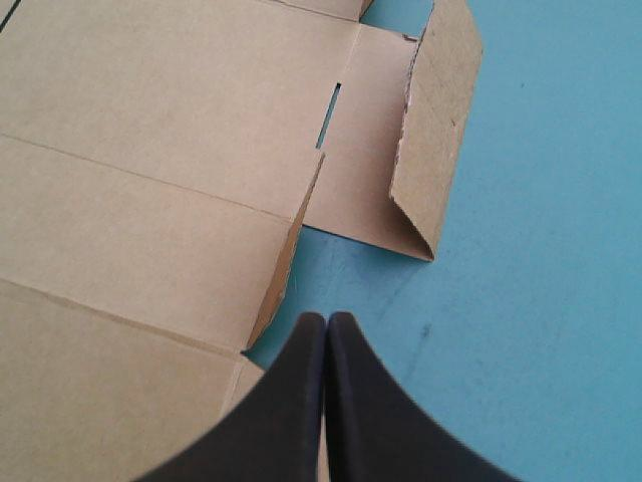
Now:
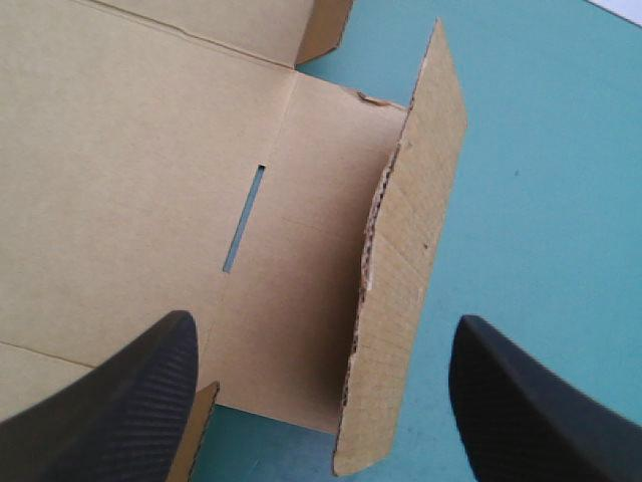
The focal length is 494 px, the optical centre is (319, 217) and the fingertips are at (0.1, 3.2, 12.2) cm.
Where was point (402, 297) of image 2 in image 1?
[435, 141]
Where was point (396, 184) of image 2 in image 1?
[426, 54]
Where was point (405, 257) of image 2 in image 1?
[436, 115]
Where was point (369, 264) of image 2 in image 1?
[409, 91]
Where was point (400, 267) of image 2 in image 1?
[433, 118]
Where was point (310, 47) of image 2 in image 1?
[369, 4]
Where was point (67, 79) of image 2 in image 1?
[214, 36]
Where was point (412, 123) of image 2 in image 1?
[434, 20]
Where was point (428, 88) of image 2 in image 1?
[445, 1]
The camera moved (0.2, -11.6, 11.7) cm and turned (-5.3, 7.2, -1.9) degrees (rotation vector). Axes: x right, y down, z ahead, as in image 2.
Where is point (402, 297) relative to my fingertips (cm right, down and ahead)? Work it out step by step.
In image 1: (435, 141)
Lens distortion: small
With the camera's turn undone = (435, 141) rotated by (5.3, -7.2, 1.9) degrees = (376, 98)
Shift in y = 98 − 297 = -199 px
Pixels from centre = 98 − 217 = -119 px
Depth = (focal length × move down − pixels from centre × move ahead) / shift = (494 × (-11.6) − (-119) × 11.7) / (-199) = (-5730.4 − (-1392.3)) / (-199) = -4338.1 / (-199) = 21.8 cm
Right of the camera = (x − centre x) × depth / focal length = (402 − 319) × 21.8 / 494 = 3.7 cm
Down from the camera = (y − centre y) × depth / focal length = (297 − 217) × 21.8 / 494 = 3.5 cm
From the fingertips = (right, down, depth) − fingertips = (3.7, 3.5, 21.8) − (0.1, 3.2, 12.2) = (3.6, 0.3, 9.6) cm
If I closed now, would that point be between the fingertips? no
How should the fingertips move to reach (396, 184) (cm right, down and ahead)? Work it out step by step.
In image 1: (426, 54)
Lens distortion: small
With the camera's turn undone = (426, 54) rotated by (5.3, -7.2, 1.9) degrees = (371, 8)
Shift in y = 8 − 184 = -176 px
Pixels from centre = 8 − 217 = -209 px
Depth = (focal length × move down − pixels from centre × move ahead) / shift = (494 × (-11.6) − (-209) × 11.7) / (-176) = (-5730.4 − (-2445.3)) / (-176) = -3285.1 / (-176) = 18.7 cm
Right of the camera = (x − centre x) × depth / focal length = (396 − 319) × 18.7 / 494 = 2.9 cm
Down from the camera = (y − centre y) × depth / focal length = (184 − 217) × 18.7 / 494 = -1.2 cm
From the fingertips = (right, down, depth) − fingertips = (2.9, -1.2, 18.7) − (0.1, 3.2, 12.2) = (2.8, -4.4, 6.5) cm
If I closed now, would that point be between the fingertips? no
